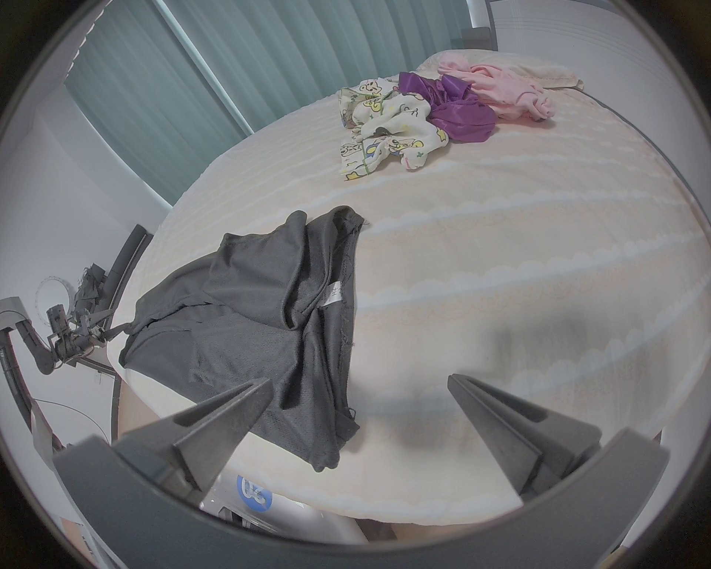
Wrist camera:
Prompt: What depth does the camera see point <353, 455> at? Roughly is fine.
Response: roughly 10 centimetres

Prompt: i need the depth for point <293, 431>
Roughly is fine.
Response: roughly 11 centimetres

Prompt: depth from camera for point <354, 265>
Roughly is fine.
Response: roughly 18 centimetres

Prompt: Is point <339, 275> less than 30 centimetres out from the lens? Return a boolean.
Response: true

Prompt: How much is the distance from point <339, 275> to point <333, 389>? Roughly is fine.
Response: roughly 9 centimetres

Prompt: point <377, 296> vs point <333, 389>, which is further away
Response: point <377, 296>

